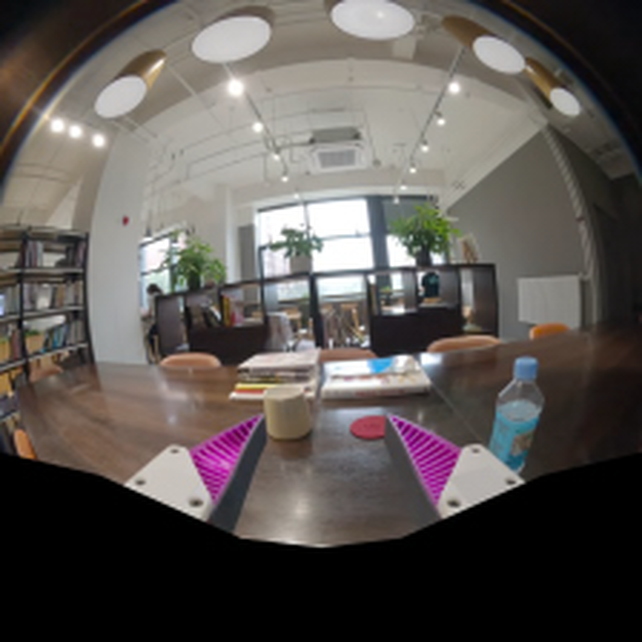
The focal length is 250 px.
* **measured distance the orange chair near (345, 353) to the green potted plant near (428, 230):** 133.4 cm.
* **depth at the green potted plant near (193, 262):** 190.1 cm.
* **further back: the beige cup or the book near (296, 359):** The book.
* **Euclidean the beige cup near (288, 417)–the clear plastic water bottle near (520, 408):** 37.0 cm.
